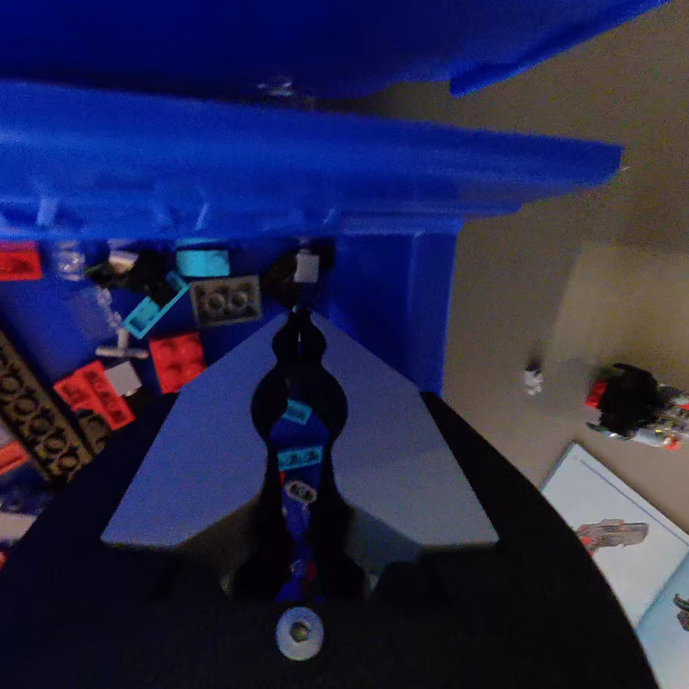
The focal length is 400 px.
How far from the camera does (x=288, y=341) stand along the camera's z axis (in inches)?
4.80

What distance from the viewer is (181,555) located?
0.059 m

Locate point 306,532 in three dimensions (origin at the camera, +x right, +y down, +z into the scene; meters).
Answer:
(-0.020, 0.087, 0.180)

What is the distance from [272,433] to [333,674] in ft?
0.401

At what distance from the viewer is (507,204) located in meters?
0.089

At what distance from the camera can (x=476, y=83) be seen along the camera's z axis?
12.2cm

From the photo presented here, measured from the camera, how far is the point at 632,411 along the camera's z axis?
0.762 ft

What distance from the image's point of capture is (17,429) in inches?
4.56

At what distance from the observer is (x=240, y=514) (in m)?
0.066

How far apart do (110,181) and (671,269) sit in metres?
0.298

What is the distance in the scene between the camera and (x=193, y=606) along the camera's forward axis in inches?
1.95

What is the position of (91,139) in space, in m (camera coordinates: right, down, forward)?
(-0.025, -0.020, 0.037)

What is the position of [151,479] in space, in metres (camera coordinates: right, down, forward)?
(-0.037, 0.025, 0.070)

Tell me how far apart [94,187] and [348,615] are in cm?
6.5

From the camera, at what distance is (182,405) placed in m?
0.087

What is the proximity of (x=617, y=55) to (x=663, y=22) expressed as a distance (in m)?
0.030
